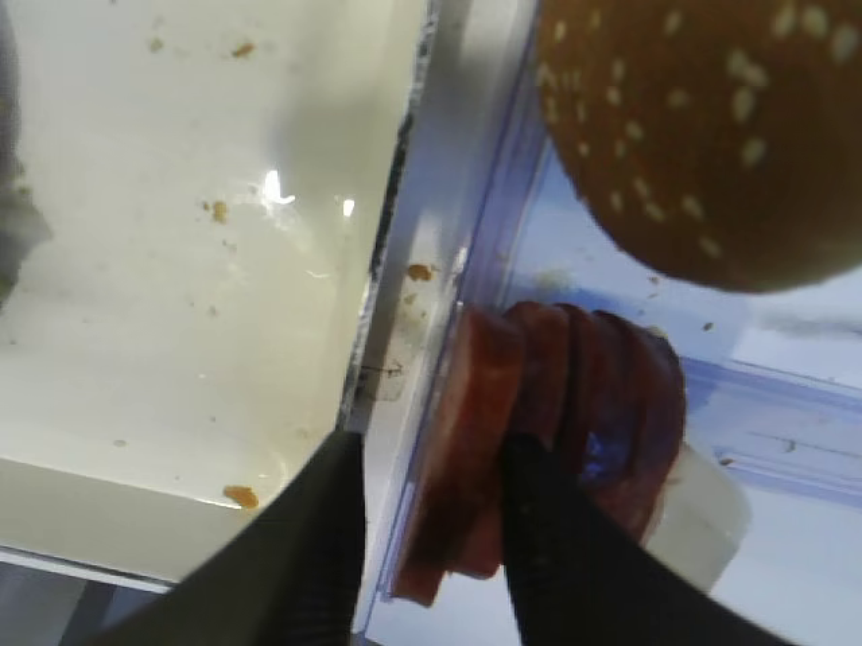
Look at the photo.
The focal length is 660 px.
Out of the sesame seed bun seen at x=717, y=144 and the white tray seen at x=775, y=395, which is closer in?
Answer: the sesame seed bun
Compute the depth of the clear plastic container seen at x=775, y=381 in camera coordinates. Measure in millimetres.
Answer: 185 mm
